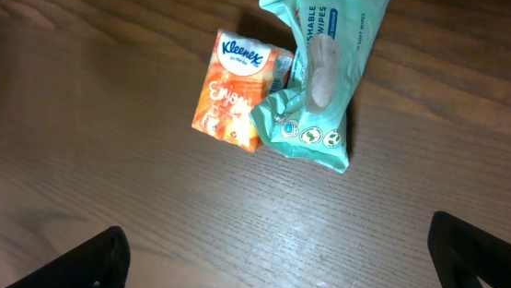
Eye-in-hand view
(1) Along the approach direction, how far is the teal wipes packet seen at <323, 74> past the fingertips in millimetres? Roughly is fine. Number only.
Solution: 100
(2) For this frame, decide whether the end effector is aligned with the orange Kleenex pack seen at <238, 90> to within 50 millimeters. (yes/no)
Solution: yes
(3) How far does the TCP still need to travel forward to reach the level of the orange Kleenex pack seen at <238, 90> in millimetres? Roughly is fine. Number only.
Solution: 122
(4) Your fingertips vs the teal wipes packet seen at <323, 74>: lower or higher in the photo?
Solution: lower
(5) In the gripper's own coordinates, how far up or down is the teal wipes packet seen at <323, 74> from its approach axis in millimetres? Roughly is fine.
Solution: up: 33
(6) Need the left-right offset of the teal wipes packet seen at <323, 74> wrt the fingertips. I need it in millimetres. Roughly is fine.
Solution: right: 30
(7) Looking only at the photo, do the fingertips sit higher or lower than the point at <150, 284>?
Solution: higher
